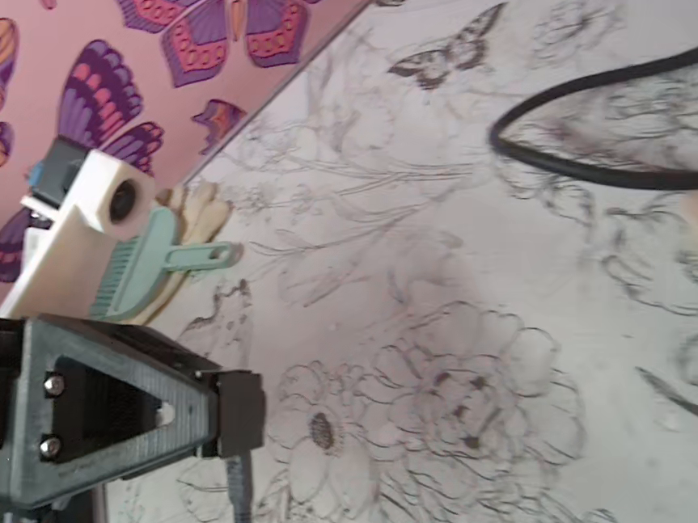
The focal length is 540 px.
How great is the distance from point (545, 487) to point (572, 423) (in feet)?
0.097

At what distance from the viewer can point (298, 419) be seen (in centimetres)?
34.7

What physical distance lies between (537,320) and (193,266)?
0.276 metres

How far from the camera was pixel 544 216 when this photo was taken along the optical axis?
1.119 ft

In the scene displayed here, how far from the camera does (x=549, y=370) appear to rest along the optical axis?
29.7cm

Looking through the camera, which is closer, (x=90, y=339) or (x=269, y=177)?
(x=90, y=339)

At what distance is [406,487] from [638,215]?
170mm

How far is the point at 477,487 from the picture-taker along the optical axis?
283 mm

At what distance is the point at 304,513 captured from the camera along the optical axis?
313mm

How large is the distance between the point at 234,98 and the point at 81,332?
494 millimetres

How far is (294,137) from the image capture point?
0.503m

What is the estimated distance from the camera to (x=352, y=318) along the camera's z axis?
368 millimetres

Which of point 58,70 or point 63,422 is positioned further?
point 58,70

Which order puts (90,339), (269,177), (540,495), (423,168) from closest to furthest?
1. (90,339)
2. (540,495)
3. (423,168)
4. (269,177)

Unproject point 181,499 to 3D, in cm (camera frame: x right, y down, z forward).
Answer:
(-11.5, 15.3, 35.8)

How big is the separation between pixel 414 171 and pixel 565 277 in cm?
12.8

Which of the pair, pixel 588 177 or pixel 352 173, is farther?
pixel 352 173

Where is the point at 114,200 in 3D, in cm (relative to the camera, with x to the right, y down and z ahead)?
(-10.6, -2.6, 22.9)

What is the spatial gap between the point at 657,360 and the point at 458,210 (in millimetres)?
131

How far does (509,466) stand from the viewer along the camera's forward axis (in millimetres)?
282

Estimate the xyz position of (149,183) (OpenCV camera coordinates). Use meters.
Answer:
(-0.093, -0.034, 0.240)

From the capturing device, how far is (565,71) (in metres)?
0.386

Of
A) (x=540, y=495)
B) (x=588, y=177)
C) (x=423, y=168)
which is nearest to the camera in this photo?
(x=540, y=495)
